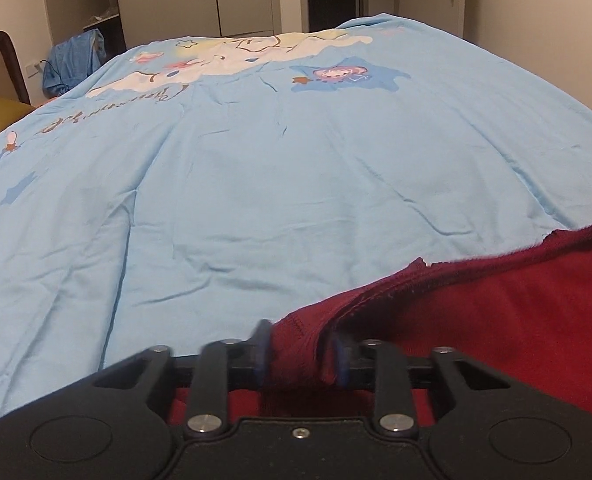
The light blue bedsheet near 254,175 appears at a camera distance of 35 cm.
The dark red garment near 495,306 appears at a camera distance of 18 cm.
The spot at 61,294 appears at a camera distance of 22 cm.
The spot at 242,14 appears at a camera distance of 216 cm.
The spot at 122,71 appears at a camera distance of 100 cm.
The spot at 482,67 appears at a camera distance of 64 cm.
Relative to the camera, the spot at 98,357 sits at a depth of 19 cm.
